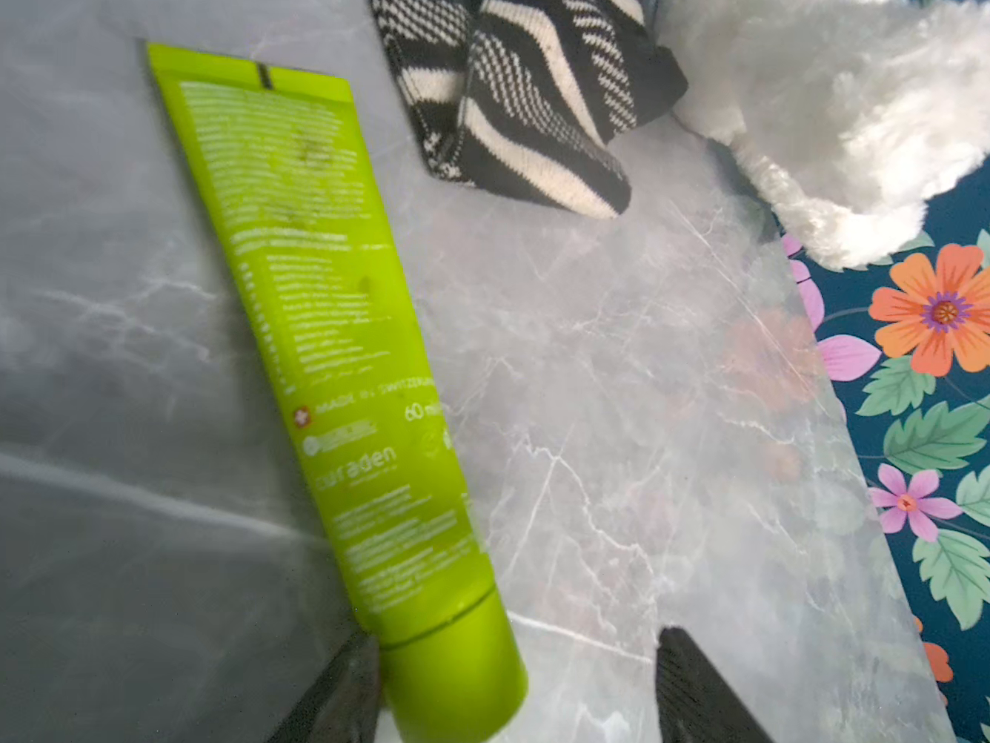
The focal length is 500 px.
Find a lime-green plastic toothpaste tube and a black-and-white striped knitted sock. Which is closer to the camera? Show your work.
Lime-green plastic toothpaste tube: at (319, 354), depth ≈ 10.0 cm
Black-and-white striped knitted sock: at (532, 102), depth ≈ 17.5 cm
Depths: 10.0 < 17.5
Answer: lime-green plastic toothpaste tube
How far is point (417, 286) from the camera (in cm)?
14.3
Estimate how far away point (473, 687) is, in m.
0.098
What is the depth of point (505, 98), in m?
0.165
